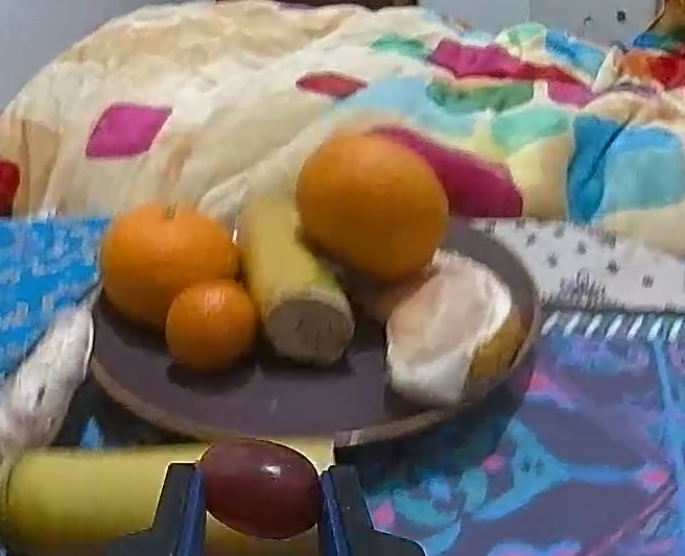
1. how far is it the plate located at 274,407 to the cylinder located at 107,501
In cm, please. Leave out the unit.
7.9
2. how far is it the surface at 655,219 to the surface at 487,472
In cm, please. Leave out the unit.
37.9
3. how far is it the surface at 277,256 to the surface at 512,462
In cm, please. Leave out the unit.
12.5
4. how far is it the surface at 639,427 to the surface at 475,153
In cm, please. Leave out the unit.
35.7
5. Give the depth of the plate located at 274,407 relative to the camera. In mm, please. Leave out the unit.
232
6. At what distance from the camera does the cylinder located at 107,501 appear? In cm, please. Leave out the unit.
16.6
